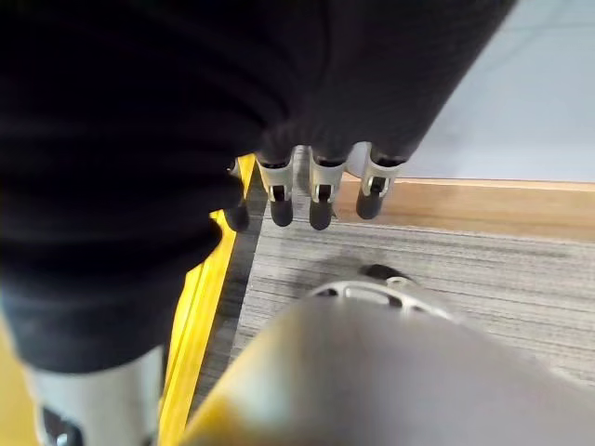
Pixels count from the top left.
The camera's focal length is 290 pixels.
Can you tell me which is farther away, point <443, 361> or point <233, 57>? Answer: point <443, 361>
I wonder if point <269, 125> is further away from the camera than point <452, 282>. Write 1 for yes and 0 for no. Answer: 0
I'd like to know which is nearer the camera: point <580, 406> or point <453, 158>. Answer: point <580, 406>
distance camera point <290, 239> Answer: 68.4 cm
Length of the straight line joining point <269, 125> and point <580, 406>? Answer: 14.6 cm
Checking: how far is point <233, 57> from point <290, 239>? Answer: 63.4 cm
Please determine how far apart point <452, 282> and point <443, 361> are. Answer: 53.5 cm
